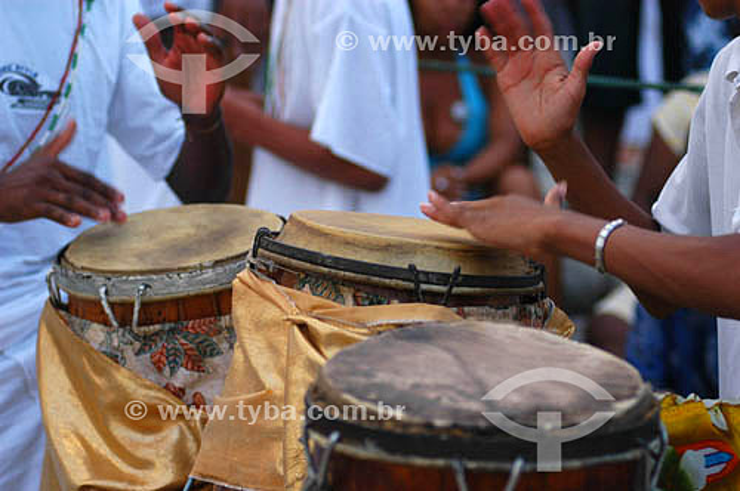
Q: Which one is closer to the lens, the white beaded bracelet or the white shirt sleeve at (358, 95), in this image?
A: The white beaded bracelet.
Q: Which one is more in the foreground, the drum tuning lug at (138, 305) or the spot at pixel (184, 179)?
A: The drum tuning lug at (138, 305).
Q: Can you tell how far the spot at pixel (481, 271) is from the camera?
A: 1.4 metres.
Q: Please estimate how far the white shirt sleeve at (358, 95) lies from the white beaded bracelet at (603, 243).
A: 1.0 metres.
Q: How far into the scene is the atabaque drum at (403, 268), counting from the camera?
A: 1.4 metres.
Q: I want to know how far the spot at pixel (142, 407) is from the camera.
A: 1.6 metres.
Q: In terms of depth, which comes first from the camera: the spot at pixel (342, 12) or the drum head at (478, 370)?
A: The drum head at (478, 370).
